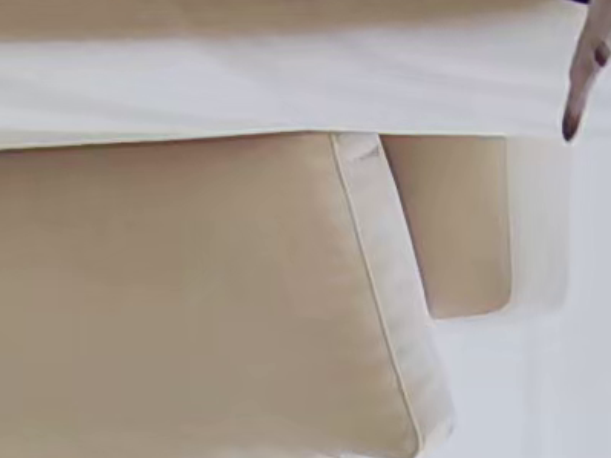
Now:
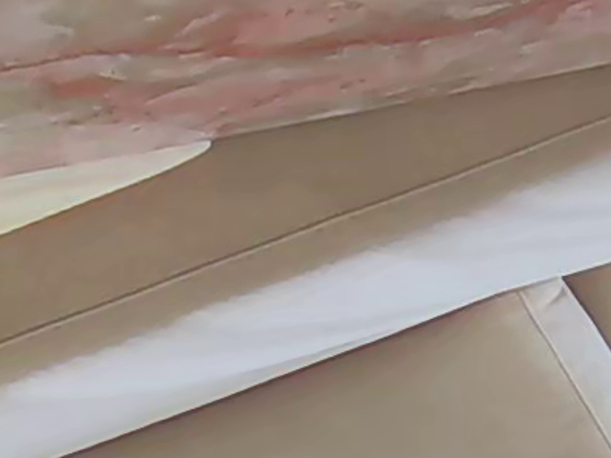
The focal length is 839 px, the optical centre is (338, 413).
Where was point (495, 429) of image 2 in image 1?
[269, 271]
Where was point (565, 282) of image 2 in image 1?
[381, 141]
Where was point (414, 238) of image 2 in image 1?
[232, 40]
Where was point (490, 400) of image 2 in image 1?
[272, 240]
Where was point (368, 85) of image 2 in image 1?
out of view
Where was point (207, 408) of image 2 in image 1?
out of view
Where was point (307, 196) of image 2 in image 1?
out of view
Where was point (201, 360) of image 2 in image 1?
out of view
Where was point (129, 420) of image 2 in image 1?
out of view
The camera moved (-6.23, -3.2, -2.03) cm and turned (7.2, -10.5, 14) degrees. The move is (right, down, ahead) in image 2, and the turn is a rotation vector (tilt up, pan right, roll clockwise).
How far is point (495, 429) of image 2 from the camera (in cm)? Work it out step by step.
Match in image 1: (269, 271)
Lens distortion: small
With the camera's turn undone = (269, 271) rotated by (-7.2, 10.5, -14) degrees = (403, 379)
Parallax in x = 403 - 495 = -92 px
Pixels from centre = 403 - 338 = 65 px
Depth = (focal length × move right - pixels from centre × move ahead) / parallax = (839 × (-6.23) - 65 × (-2.03)) / (-92) = (-5226.97 - (-131.95)) / (-92) = -5095.02 / (-92) = 55.4 cm
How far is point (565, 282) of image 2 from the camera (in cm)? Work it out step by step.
Match in image 1: (381, 141)
Lens distortion: small
With the camera's turn undone = (381, 141) rotated by (-7.2, 10.5, -14) degrees = (479, 228)
Parallax in x = 479 - 565 = -86 px
Pixels from centre = 479 - 338 = 141 px
Depth = (focal length × move right - pixels from centre × move ahead) / parallax = (839 × (-6.23) - 141 × (-2.03)) / (-86) = (-5226.97 - (-286.23)) / (-86) = -4940.74 / (-86) = 57.5 cm
